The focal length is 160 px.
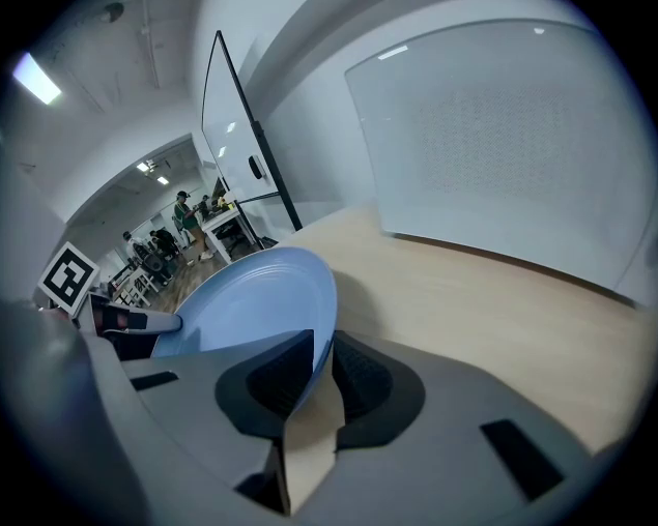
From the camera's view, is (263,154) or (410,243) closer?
(410,243)

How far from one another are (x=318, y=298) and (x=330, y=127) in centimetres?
78.5

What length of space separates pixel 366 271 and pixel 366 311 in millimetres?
65

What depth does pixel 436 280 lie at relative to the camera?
0.167 meters

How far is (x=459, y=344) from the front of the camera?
107 mm

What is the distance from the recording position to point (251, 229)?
1.685 meters

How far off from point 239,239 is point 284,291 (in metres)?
3.135

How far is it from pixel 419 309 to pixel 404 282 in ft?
0.136

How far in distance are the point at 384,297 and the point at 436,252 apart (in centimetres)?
10.9

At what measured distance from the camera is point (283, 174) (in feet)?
3.493

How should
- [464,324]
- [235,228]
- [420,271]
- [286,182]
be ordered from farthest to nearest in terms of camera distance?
[235,228]
[286,182]
[420,271]
[464,324]

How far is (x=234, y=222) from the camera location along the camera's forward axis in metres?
2.586

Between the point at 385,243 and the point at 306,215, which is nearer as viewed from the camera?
the point at 385,243

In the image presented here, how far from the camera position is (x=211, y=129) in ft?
2.627

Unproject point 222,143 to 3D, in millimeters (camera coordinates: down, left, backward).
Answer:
(-848, 758, -803)

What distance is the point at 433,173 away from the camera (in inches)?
5.65

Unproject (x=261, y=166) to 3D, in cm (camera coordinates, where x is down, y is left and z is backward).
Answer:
(-44.1, 30.6, -60.5)

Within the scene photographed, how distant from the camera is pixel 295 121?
0.668 metres

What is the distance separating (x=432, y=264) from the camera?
187 mm

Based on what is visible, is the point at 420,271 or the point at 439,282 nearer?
the point at 439,282

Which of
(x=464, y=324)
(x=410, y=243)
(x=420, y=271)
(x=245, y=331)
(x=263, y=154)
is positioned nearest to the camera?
(x=464, y=324)

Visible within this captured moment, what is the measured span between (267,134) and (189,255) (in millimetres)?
3920

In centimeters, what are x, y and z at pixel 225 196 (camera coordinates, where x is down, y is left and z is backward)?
(-70.4, 109.8, -139.0)
